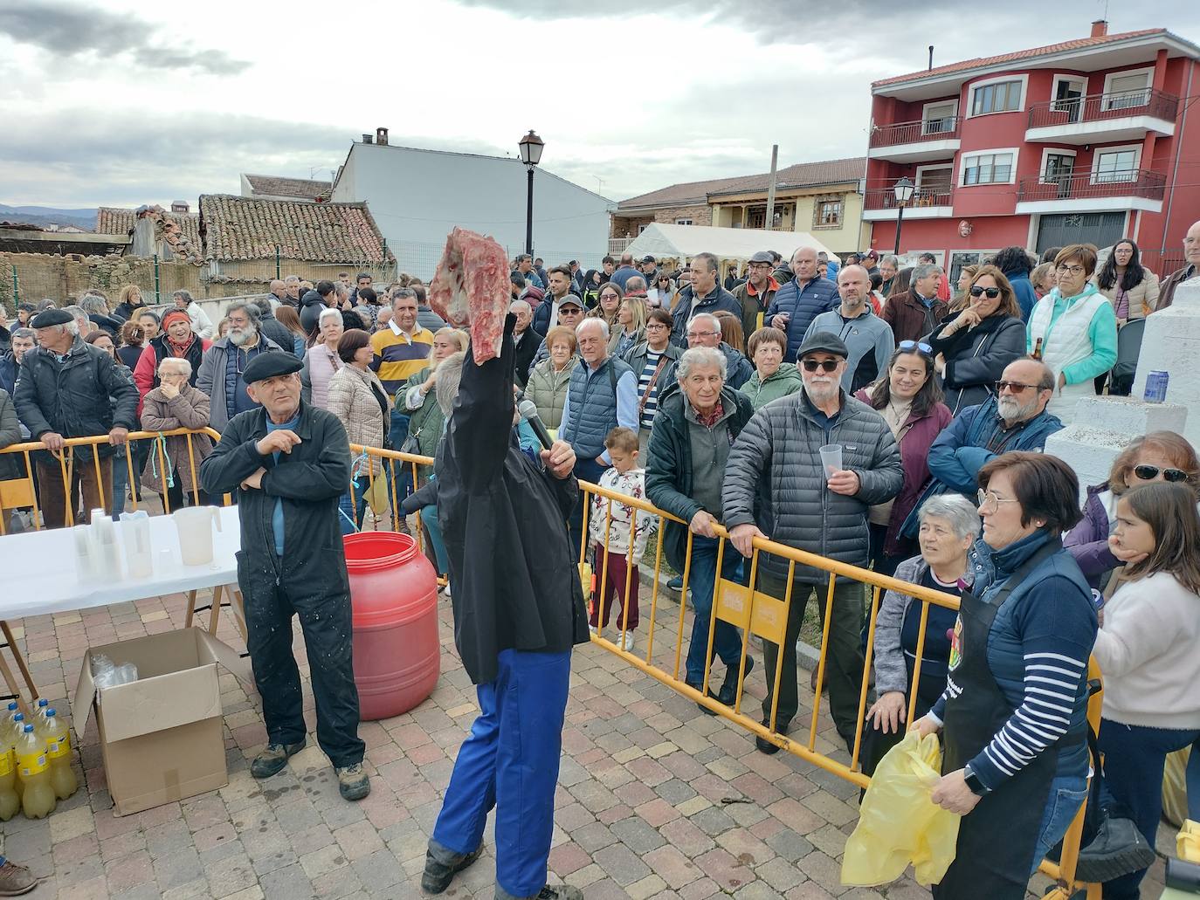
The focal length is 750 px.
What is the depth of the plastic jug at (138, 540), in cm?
383.8
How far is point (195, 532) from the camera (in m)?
3.96
